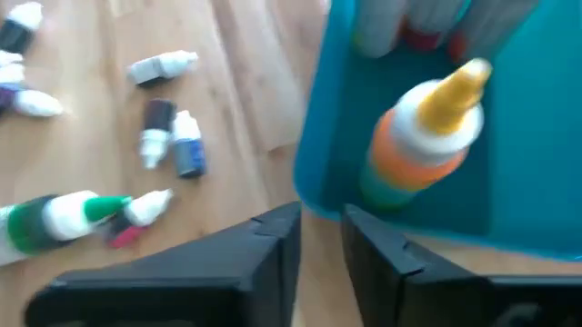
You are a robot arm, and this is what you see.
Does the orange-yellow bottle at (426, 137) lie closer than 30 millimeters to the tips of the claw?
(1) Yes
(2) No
(2)
